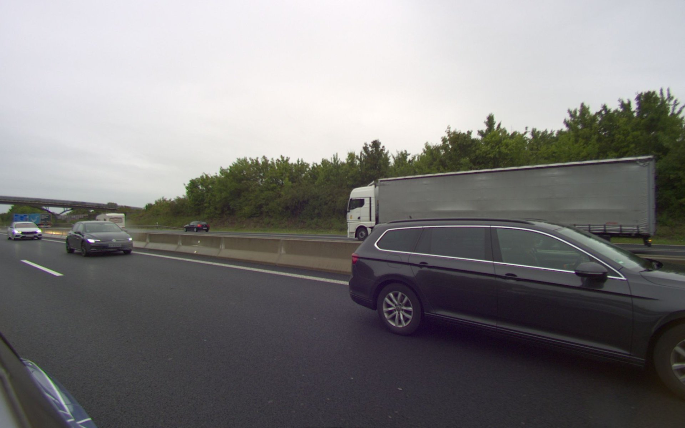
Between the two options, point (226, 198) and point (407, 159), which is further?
point (226, 198)

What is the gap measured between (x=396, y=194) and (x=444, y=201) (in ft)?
10.9

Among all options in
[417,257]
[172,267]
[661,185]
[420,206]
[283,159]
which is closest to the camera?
[417,257]

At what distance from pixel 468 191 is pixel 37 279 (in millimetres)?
18290

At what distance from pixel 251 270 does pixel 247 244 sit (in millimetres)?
2332

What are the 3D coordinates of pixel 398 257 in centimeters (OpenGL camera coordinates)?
(77, -55, -447)

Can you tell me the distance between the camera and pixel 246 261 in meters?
12.2

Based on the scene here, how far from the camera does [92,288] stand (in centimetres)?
792

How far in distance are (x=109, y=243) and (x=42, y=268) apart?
13.7 ft

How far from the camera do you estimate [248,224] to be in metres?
51.6

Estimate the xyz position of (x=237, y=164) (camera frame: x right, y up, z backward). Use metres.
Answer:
(-16.12, 7.62, -57.53)

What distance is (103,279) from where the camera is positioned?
29.5ft

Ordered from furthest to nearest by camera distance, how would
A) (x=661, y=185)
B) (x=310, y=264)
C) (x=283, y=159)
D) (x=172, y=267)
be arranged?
(x=283, y=159) → (x=661, y=185) → (x=172, y=267) → (x=310, y=264)

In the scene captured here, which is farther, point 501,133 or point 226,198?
point 226,198

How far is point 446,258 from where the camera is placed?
4027mm

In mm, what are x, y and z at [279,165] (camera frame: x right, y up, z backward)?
(-8800, 7094, -54559)

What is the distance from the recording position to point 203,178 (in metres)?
68.9

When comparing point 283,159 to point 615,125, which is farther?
point 283,159

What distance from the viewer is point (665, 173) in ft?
46.5

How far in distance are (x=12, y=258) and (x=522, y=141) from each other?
36722 millimetres

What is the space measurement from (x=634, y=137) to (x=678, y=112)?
3495mm

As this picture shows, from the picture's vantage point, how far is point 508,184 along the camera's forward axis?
1810cm

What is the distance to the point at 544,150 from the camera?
31206mm
